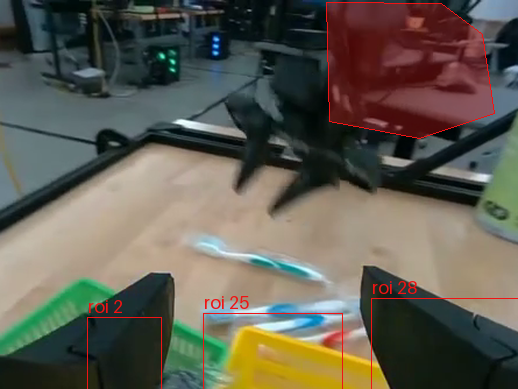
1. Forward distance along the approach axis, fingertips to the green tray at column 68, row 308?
0.172m.
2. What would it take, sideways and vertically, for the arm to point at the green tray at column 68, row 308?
Left by 0.148m, then down by 0.127m.
